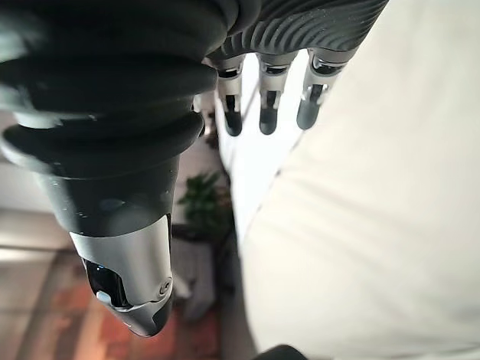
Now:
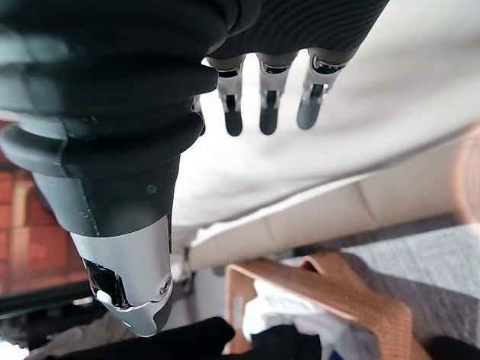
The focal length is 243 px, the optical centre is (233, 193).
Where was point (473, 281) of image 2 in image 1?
out of view
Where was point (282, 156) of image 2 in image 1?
[472, 315]
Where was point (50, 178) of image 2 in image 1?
on the gripper
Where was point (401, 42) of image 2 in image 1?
out of view
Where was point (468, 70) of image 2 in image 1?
out of view
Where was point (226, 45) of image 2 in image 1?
on the gripper
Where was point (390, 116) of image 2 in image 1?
out of view
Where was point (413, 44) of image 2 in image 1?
out of view
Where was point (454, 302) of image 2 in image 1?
out of view
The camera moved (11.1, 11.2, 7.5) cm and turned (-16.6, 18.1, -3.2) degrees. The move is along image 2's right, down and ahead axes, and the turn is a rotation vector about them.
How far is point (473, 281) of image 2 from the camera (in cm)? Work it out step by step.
Match in image 1: out of view, so can't triangulate
Depth by eye ≈ 45.2 cm
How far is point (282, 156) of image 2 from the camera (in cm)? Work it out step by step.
Match in image 1: (472, 315)
Lens distortion: small
With the camera's turn undone = (472, 315) rotated by (16.6, -18.1, 3.2) degrees = (338, 229)
Shift in y = 229 - 156 = 73 px
Pixels from centre = 229 - 193 = 36 px
Depth = (focal length * move down - pixels from centre * move ahead) / shift = (243 * 11.2 - 36 * 7.5) / 73 = (2721.6 - 270) / 73 = 2451.6 / 73 = 33.6 cm
